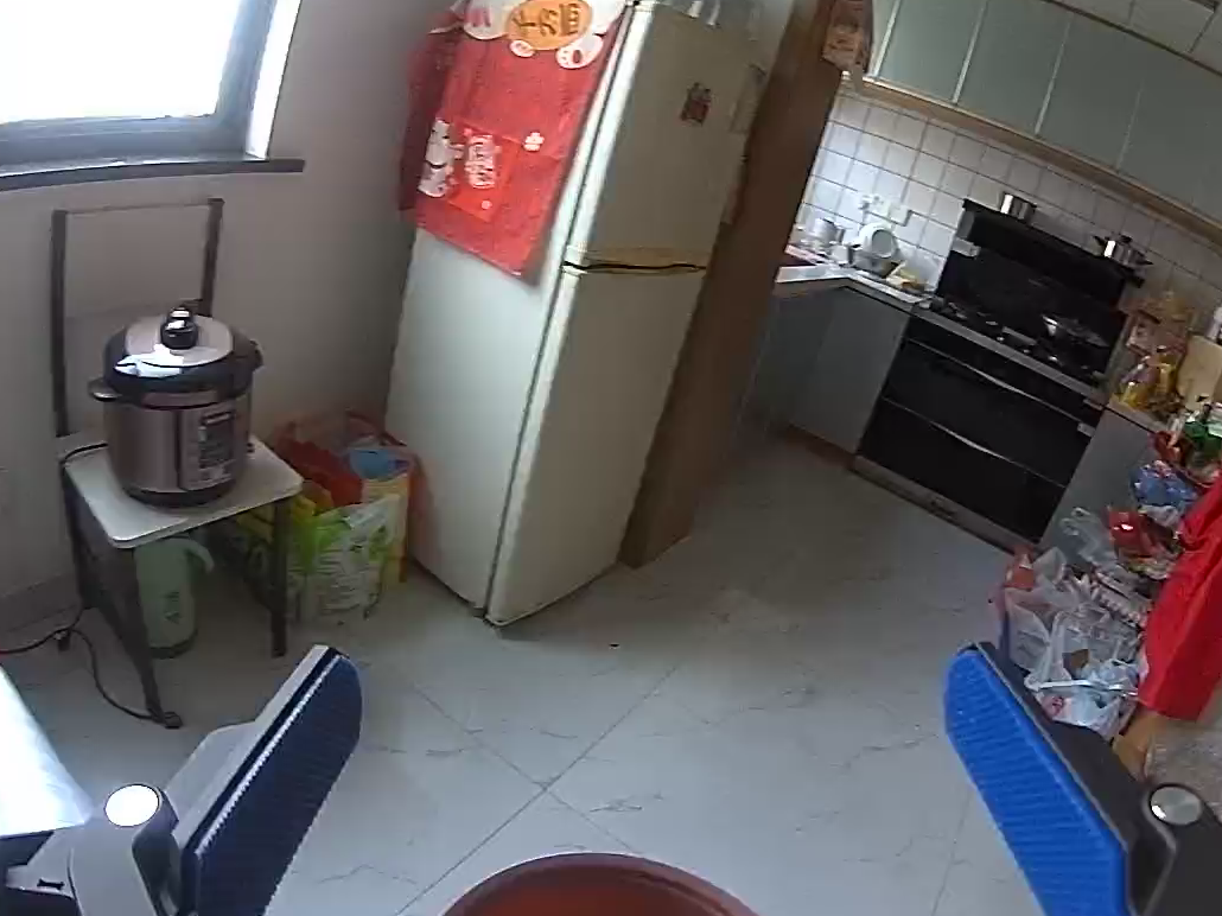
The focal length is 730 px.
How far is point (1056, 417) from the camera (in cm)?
262.0
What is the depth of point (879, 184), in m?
3.274
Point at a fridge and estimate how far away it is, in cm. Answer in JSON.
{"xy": [524, 389], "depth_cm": 140.5}
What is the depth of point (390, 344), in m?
1.748
